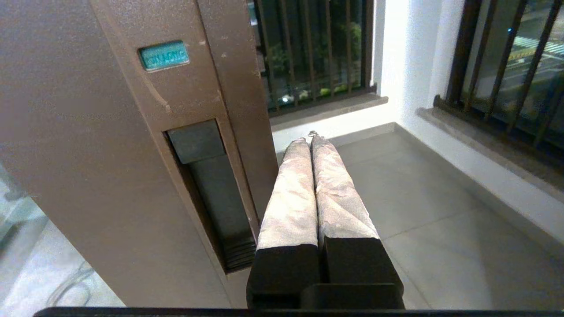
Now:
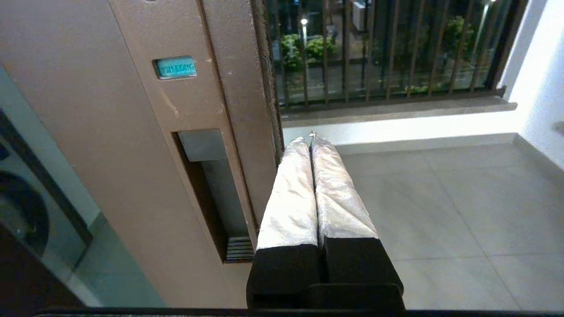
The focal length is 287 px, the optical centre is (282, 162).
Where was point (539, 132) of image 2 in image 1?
[408, 118]
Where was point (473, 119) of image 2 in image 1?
[357, 116]
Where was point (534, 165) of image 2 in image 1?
[411, 148]
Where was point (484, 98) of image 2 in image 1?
[362, 96]
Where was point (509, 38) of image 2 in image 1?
[368, 42]
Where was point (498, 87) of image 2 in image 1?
[371, 84]
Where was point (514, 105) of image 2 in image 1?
[386, 98]
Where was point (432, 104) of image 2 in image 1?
[320, 107]
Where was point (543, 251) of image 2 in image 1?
[425, 222]
